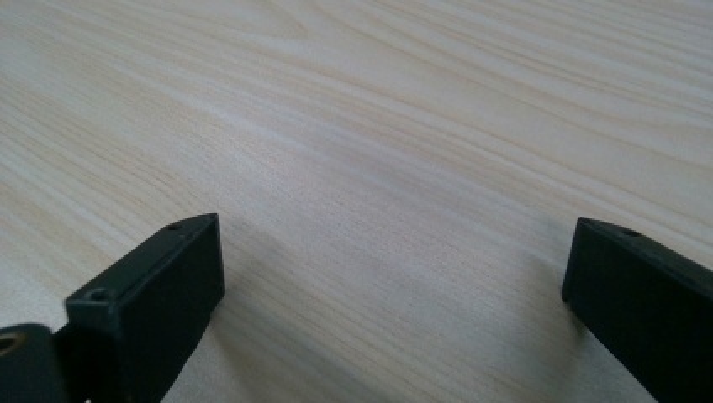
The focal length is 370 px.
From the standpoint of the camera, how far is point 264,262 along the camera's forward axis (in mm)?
104

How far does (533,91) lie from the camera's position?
0.435ft

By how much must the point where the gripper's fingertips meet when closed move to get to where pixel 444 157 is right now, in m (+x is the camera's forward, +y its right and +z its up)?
(0.007, 0.020, 0.021)

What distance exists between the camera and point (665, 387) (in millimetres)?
63

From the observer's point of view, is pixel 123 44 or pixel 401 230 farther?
pixel 123 44

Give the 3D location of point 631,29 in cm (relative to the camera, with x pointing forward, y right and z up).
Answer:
(14.7, 11.2, 7.0)

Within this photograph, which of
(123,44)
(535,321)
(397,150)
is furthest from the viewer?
(123,44)

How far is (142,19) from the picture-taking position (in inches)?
5.90

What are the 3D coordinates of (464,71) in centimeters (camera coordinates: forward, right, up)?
(13.7, 4.1, 4.9)

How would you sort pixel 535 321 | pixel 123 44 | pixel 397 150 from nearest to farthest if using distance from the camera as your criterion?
1. pixel 535 321
2. pixel 397 150
3. pixel 123 44

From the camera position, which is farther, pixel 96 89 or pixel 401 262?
pixel 96 89

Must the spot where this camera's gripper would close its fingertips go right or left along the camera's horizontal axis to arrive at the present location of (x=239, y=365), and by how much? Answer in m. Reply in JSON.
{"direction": "left", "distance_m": 0.038}

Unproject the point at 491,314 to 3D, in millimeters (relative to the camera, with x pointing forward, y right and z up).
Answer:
(97, 36, -30)

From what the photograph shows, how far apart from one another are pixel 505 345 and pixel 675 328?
0.131 feet

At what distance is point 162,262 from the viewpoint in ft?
0.198

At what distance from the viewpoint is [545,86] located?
0.134m

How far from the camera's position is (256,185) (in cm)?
11.5

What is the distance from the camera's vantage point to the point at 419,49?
0.142 m

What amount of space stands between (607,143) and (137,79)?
0.168 m

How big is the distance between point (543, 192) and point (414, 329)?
6.0cm

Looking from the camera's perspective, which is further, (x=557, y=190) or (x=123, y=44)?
(x=123, y=44)

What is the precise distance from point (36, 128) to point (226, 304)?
0.313ft

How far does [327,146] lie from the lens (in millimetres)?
121

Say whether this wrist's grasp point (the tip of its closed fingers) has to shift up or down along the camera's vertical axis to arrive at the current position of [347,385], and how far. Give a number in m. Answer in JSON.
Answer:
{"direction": "down", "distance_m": 0.039}

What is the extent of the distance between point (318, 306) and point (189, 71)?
10.1 centimetres

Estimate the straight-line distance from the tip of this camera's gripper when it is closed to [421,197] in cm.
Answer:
1.4

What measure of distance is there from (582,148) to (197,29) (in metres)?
0.151
